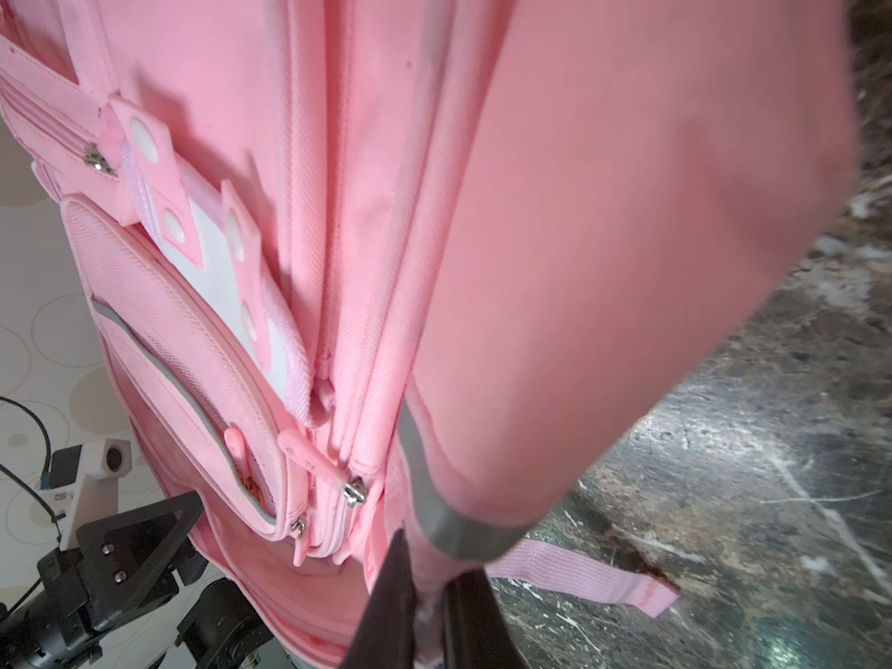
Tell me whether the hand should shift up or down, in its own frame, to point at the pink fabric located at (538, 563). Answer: down
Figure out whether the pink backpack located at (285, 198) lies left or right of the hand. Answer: left
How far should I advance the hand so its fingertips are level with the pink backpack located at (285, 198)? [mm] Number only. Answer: 28
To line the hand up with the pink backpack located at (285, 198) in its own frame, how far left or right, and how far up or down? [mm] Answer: left: 34, up: 75
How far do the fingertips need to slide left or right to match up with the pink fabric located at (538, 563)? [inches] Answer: right: 2.8
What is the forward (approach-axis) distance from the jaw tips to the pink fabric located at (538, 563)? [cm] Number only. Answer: 9.5
